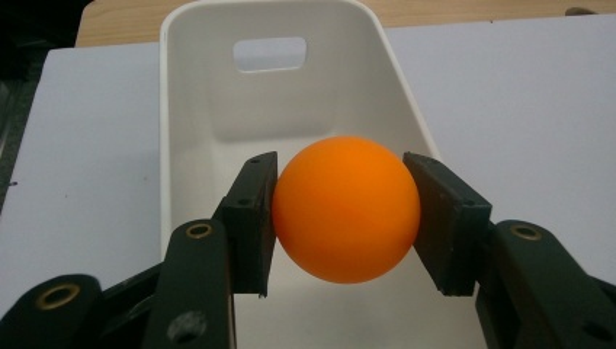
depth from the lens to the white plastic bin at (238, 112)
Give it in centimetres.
20.6 centimetres.
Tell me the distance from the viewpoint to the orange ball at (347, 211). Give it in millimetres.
81 millimetres.
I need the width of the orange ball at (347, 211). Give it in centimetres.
4.1 centimetres.
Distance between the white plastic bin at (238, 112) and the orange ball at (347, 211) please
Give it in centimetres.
14.6 centimetres.
